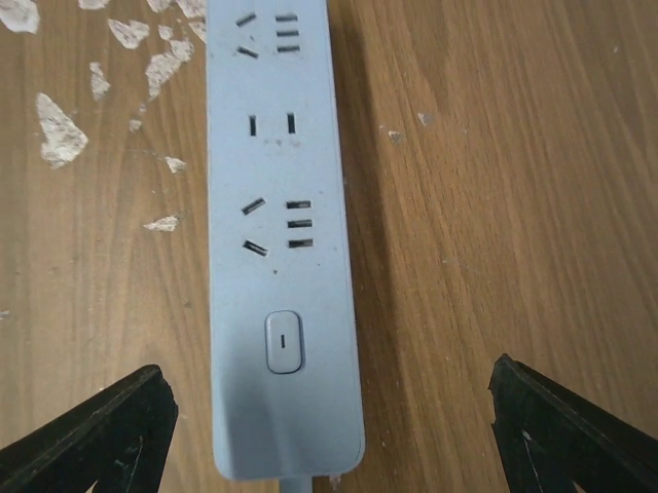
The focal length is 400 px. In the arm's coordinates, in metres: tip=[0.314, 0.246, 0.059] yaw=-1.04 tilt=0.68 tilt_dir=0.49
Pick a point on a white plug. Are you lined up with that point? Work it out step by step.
White plug: pixel (286, 385)
Where the gripper would land if lowered vertically: (330, 377)
Gap right in the image ~ -0.013 m
Gap up in the image ~ -0.002 m
Image right, in the arm's axes = (cos(yaw), sin(yaw)) = (cos(-1.04), sin(-1.04)) = (0.506, -0.862)
Image up, in the arm's axes = (-sin(yaw), cos(yaw)) = (0.862, 0.506)
Move = gap right * image right + gap up * image up = -0.013 * (0.506, -0.862) + (-0.002) * (0.862, 0.506) = (-0.008, 0.010) m
Target = tip + move = (0.314, 0.246) + (-0.008, 0.010) = (0.306, 0.256) m
Distance to move = sqrt((-0.008)**2 + 0.010**2) = 0.013 m
Lined up (within 0.02 m)? 0.013 < 0.02, so yes
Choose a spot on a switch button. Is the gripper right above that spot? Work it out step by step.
Switch button: pixel (282, 324)
Where the gripper would land if lowered vertically: (330, 377)
Gap right in the image ~ -0.014 m
Gap up in the image ~ 0.015 m
Image right, in the arm's axes = (cos(yaw), sin(yaw)) = (cos(-1.04), sin(-1.04)) = (0.506, -0.862)
Image up, in the arm's axes = (-sin(yaw), cos(yaw)) = (0.862, 0.506)
Move = gap right * image right + gap up * image up = -0.014 * (0.506, -0.862) + 0.015 * (0.862, 0.506) = (0.006, 0.020) m
Target = tip + move = (0.314, 0.246) + (0.006, 0.020) = (0.320, 0.266) m
Distance to move = sqrt(0.006**2 + 0.020**2) = 0.021 m
Lined up (within 0.02 m)? 0.021 >= 0.02, so no
